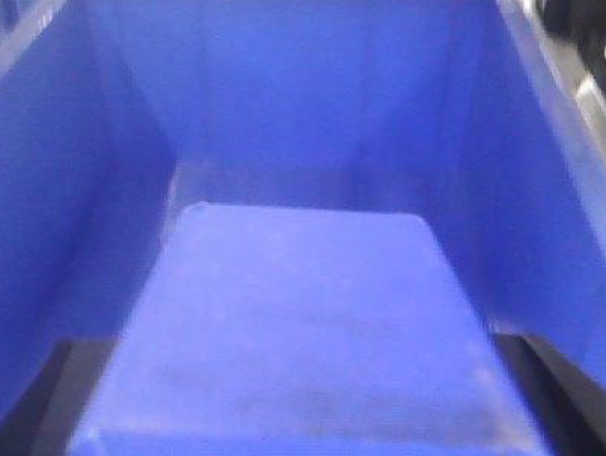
Question: Compute the depth of the point at x=566, y=30 in camera coordinates. Answer in cm.
Answer: 95.3

Question: Of the point at x=570, y=112 and the point at x=121, y=299, which is a longer way from the camera?
Answer: point at x=121, y=299

Question: distance from camera to the point at x=208, y=163? Answer in cm.
Answer: 67.3

